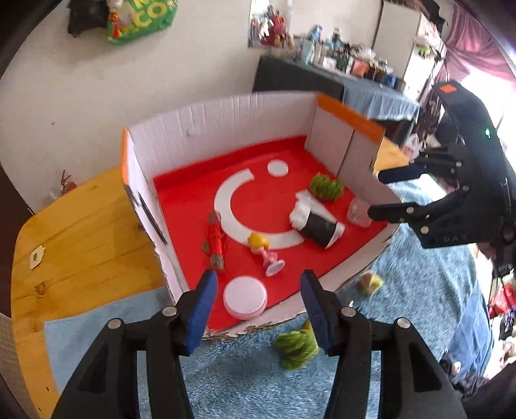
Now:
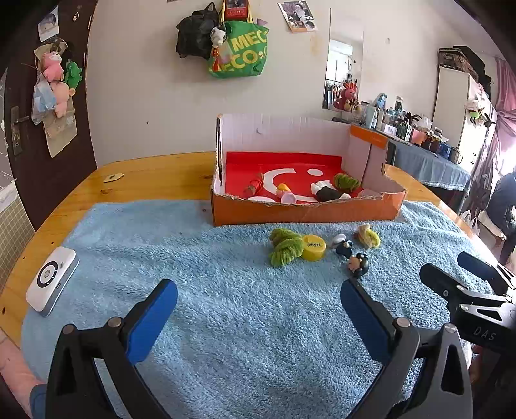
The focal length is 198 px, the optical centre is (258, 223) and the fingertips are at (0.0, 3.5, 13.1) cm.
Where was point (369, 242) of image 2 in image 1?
[373, 291]
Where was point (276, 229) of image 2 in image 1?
[279, 335]
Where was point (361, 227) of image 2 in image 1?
[365, 278]
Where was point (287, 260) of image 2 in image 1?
[301, 361]
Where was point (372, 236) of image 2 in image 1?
[377, 283]
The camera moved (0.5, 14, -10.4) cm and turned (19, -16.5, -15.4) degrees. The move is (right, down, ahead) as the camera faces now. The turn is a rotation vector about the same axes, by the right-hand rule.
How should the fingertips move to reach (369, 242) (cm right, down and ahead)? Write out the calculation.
Match in image 1: (373, 291)
Lens distortion: too large to triangulate
Depth: about 20.9 cm
Right of the camera: about 13.3 cm
Down from the camera: about 2.2 cm
From the fingertips = (right, down, depth) - fingertips = (13.3, 2.2, 20.9) - (0.0, 3.5, 13.1) = (13.3, -1.3, 7.8) cm
Between the fingers? no
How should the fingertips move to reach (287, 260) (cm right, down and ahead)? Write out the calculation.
Match in image 1: (301, 361)
Lens distortion: too large to triangulate
Depth: about 18.6 cm
Right of the camera = (x - centre x) * depth / focal length = (287 - 258) * 18.6 / 198 = 2.7 cm
Down from the camera = (y - centre y) * depth / focal length = (260 - 223) * 18.6 / 198 = 3.5 cm
From the fingertips = (right, down, depth) - fingertips = (2.7, 3.5, 18.6) - (0.0, 3.5, 13.1) = (2.7, 0.0, 5.5) cm
Between the fingers? no
